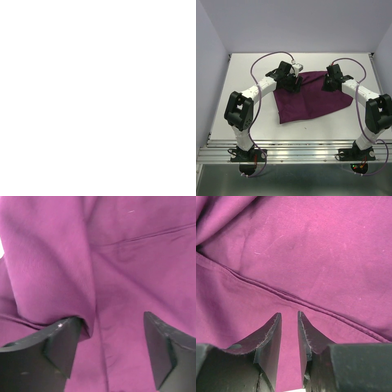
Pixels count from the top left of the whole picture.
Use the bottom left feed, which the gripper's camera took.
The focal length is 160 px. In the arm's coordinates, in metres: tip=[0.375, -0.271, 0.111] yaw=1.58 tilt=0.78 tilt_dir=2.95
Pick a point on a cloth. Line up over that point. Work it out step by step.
Cloth: at (158, 257)
Where the gripper would land: (104, 302)
Offset right in the image ≈ 0.086 m
Offset up in the image ≈ 0.062 m
Image right, in the arm's axes = (cos(yaw), sin(yaw)) = (cos(1.58), sin(1.58)) = (-0.009, 1.000)
Image up, in the arm's axes = (-sin(yaw), cos(yaw)) = (-1.000, -0.009)
Move = offset right × image right + offset up × image up = 0.086 × (-0.009, 1.000) + 0.062 × (-1.000, -0.009) = (-0.063, 0.085) m
Goal = tip + move = (0.375, -0.271) + (-0.063, 0.085) = (0.312, -0.186) m
Length of the move = √((-0.063)² + 0.085²) = 0.106 m
Already lined up (within 0.02 m)? 0.106 ≥ 0.02, so no
